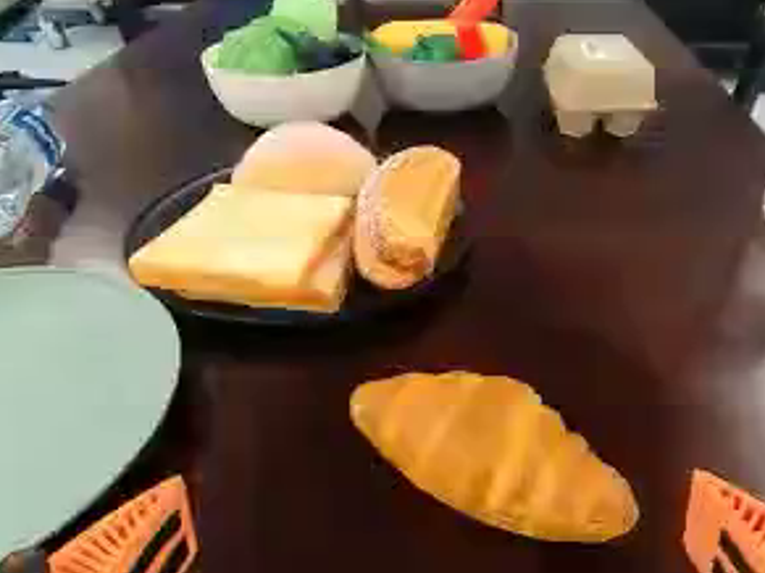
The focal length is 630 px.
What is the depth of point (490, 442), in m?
0.266
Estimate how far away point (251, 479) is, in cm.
30.4
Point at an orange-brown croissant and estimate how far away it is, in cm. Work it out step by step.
Pixel: (492, 456)
Edges: (370, 381), (635, 528)
Size in pixels = √((635 − 370)² + (528 − 381)²) = 303 px
Physical size ≈ 13.8 cm
Depth = focal length × physical size / size in pixels = 630 × 13.8 / 303 = 28.7 cm
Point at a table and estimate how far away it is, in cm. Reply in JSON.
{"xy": [676, 321], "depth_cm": 39.5}
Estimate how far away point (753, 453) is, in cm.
31.2
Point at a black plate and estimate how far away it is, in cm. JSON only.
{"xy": [285, 308], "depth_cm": 38.4}
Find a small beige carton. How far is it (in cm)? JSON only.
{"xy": [600, 85], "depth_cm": 59.1}
